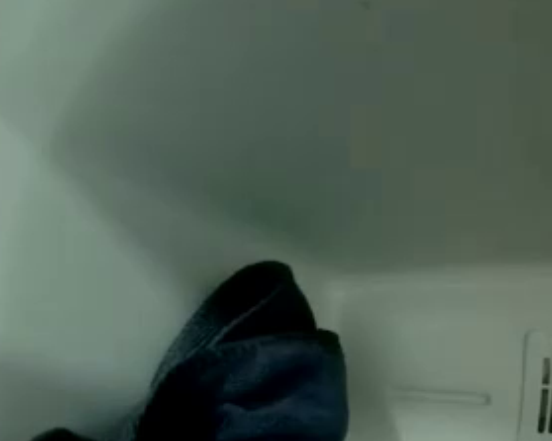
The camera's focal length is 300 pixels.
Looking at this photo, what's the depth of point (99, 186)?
Roughly 8.3 cm.

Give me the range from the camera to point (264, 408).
Roughly 9.3 cm.

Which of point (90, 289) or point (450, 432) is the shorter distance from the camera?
Point (90, 289).

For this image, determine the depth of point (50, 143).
Roughly 7.3 cm.

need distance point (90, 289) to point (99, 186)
Roughly 3.1 cm.

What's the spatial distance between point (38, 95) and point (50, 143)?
Roughly 1.5 cm.

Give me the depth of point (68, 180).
Roughly 7.6 cm.

